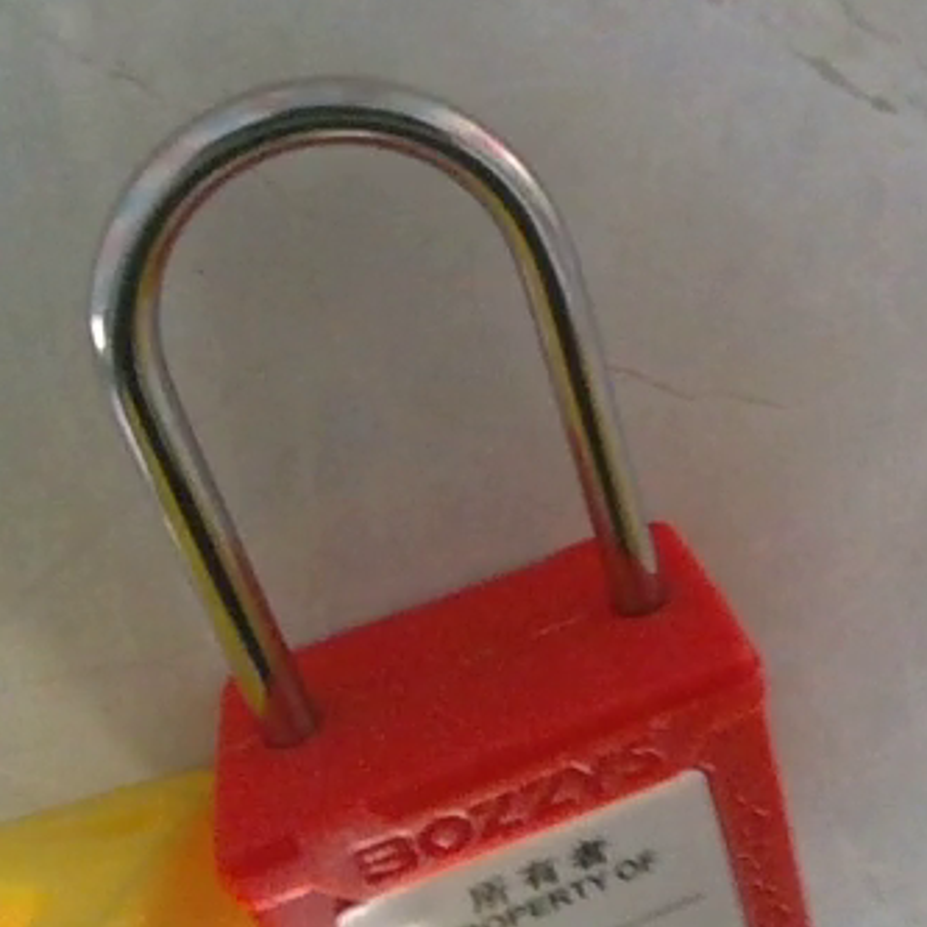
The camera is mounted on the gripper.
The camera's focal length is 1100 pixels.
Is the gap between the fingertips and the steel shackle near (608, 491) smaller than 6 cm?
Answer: yes
